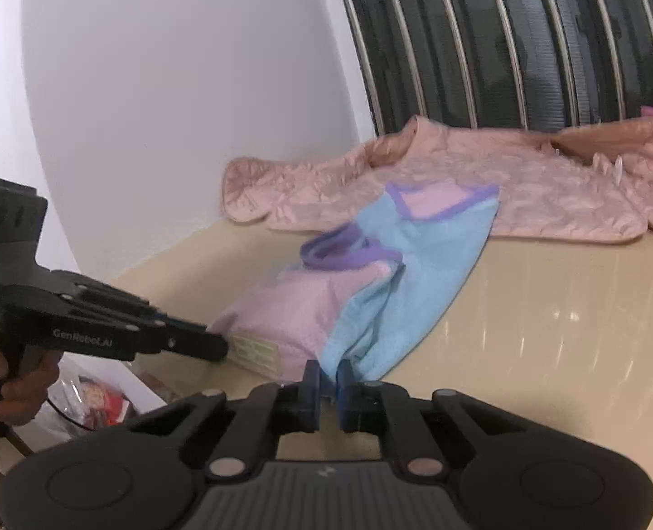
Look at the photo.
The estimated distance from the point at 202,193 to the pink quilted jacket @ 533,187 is 0.576 meters.
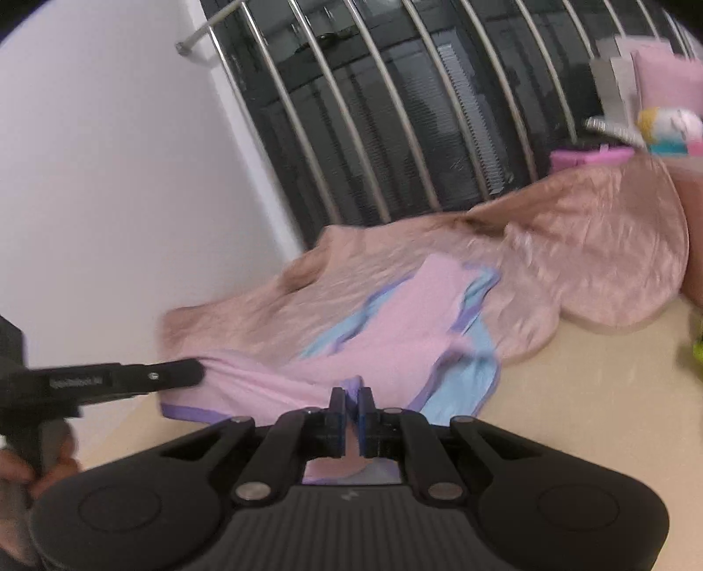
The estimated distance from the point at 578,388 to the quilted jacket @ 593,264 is 0.223 meters.
